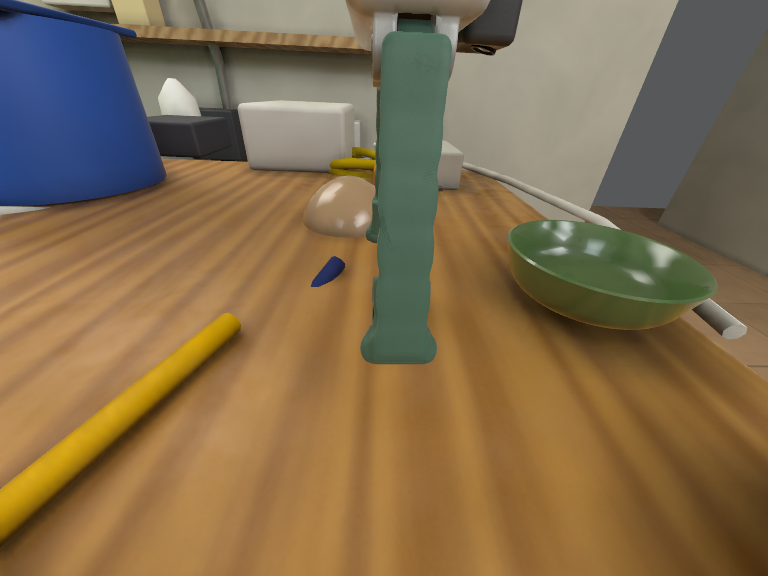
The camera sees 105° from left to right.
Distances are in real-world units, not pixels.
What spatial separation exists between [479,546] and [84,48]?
2.247ft

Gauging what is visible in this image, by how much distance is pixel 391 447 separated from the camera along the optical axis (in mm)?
159

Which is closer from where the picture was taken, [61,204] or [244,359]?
[244,359]

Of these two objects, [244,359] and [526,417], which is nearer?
[526,417]

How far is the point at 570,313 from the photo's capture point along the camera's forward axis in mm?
228

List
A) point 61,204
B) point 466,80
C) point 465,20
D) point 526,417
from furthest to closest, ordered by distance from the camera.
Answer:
1. point 466,80
2. point 61,204
3. point 526,417
4. point 465,20

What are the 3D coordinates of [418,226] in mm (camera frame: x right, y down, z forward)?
(13, -24, 114)

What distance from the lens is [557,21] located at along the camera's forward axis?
50.17 inches

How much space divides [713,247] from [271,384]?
10.567ft

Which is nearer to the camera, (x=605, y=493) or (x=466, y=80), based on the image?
(x=605, y=493)

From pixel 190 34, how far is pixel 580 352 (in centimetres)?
139.1

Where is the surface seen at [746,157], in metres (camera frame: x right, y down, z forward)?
(2.445, -0.880, 2.011)

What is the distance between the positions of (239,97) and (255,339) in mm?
1360

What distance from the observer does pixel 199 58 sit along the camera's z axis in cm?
113.4

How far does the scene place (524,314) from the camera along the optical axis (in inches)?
10.35

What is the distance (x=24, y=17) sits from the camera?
0.35 metres

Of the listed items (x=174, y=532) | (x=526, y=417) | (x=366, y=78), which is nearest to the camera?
(x=174, y=532)

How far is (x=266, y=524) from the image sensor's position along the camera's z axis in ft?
0.42

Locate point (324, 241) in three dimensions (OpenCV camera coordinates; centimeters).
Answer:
(-7.5, -5.8, 37.3)

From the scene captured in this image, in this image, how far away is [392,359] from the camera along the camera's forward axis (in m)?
0.13

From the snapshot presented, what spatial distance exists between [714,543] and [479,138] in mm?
1674

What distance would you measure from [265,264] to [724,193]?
3.21 metres

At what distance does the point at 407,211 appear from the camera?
0.369 ft
